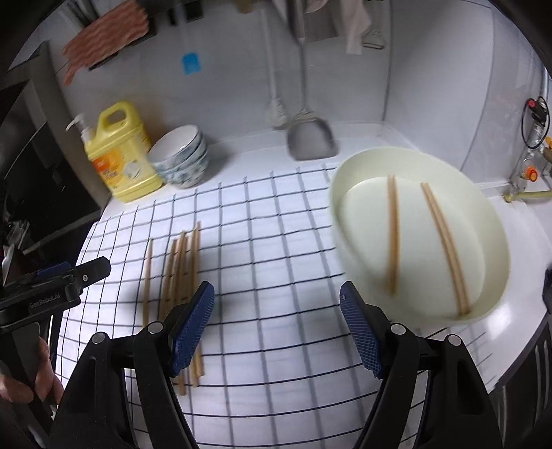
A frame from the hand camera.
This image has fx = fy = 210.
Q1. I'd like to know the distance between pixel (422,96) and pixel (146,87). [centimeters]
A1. Just about 55.8 centimeters.

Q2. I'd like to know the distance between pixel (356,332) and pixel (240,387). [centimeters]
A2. Just about 17.9 centimeters.

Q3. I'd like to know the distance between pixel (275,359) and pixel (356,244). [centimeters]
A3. Just about 17.2 centimeters.

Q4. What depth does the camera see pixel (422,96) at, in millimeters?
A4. About 281 millimeters from the camera.

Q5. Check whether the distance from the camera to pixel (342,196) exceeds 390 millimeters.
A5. No

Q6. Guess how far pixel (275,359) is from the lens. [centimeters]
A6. Close to 20.7 centimeters.

